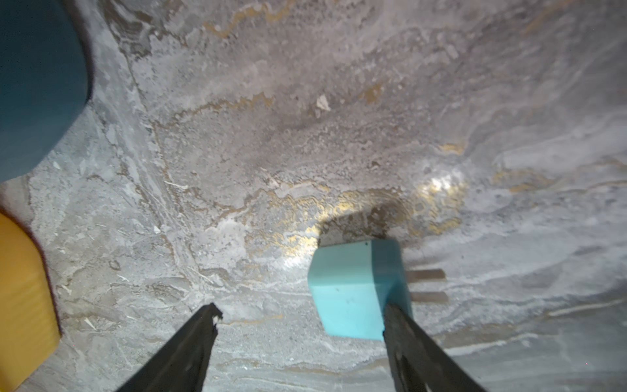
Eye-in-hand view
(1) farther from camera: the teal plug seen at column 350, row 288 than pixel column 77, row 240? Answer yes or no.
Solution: no
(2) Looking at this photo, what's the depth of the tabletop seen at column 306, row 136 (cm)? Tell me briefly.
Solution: The tabletop seen at column 306, row 136 appears at a camera distance of 10.5 cm.
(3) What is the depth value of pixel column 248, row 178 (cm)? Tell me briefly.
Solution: The depth of pixel column 248, row 178 is 12.2 cm.
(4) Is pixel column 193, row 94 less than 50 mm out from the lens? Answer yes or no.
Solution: no
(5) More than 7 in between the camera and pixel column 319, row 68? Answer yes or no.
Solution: no
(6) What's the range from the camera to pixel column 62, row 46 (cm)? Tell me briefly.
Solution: Looking through the camera, pixel column 62, row 46 is about 10.5 cm away.
